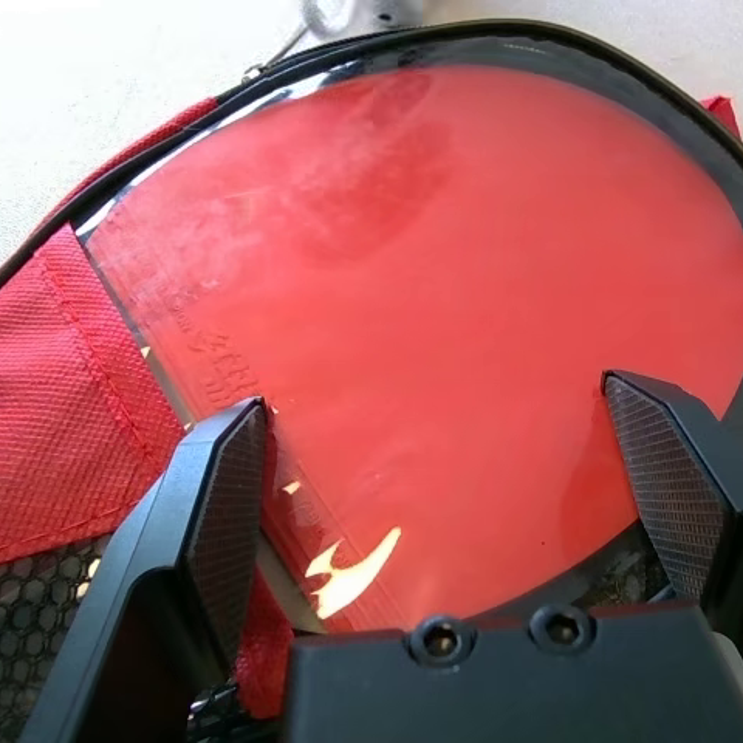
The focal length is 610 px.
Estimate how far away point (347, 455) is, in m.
0.13
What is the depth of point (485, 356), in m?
0.14
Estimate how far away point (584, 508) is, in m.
0.12
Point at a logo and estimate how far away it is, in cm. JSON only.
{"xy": [349, 581], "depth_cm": 11.7}
